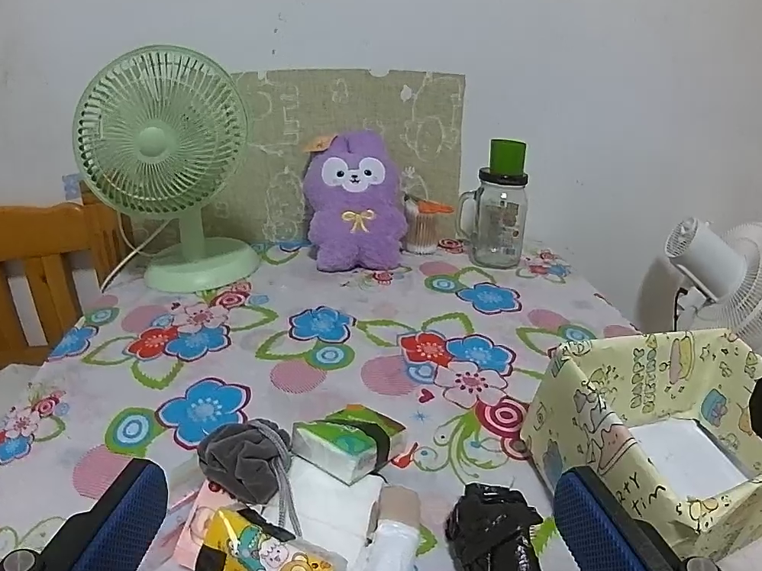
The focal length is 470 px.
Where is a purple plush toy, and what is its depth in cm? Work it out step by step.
Position in the image: (355, 201)
Edge pixels: (308, 206), (403, 198)
Size in the image = √((403 − 308)² + (206 − 198)²) = 95 px
True size ≈ 13.7 cm
Distance = focal length × true size / size in the image = 470 × 13.7 / 95 = 67.8 cm
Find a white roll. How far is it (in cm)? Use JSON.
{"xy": [389, 563], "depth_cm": 24.2}
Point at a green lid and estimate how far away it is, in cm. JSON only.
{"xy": [507, 158], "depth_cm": 60.0}
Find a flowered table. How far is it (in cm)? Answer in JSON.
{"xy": [355, 330], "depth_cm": 51.1}
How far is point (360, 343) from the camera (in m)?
0.49
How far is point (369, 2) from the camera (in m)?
0.59
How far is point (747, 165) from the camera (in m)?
0.74
